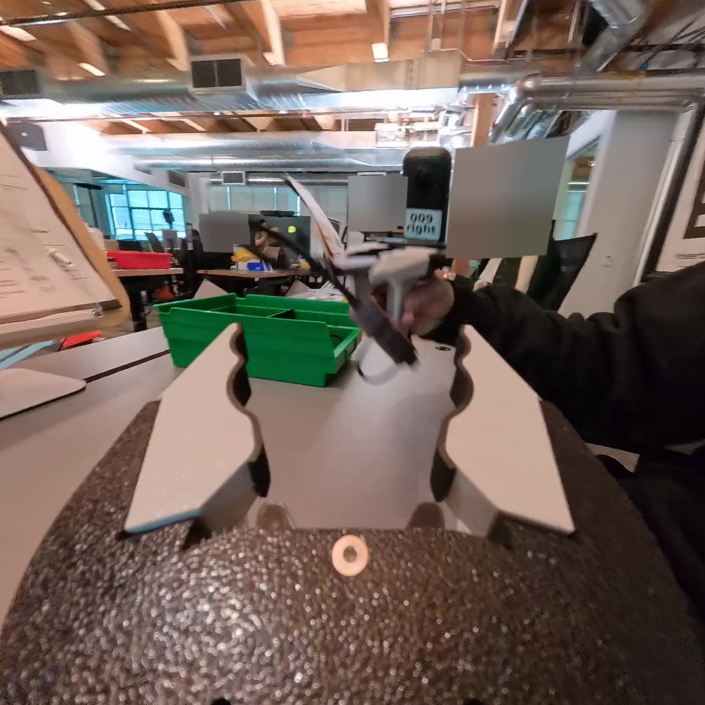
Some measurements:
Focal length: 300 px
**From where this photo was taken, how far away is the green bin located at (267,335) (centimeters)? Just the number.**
42.8

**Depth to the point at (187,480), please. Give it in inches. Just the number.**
2.6

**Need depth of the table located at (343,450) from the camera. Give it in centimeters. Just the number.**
30.2

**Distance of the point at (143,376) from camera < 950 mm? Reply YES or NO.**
YES

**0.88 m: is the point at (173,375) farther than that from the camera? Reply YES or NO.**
NO

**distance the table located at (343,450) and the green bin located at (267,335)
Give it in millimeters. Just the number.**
210

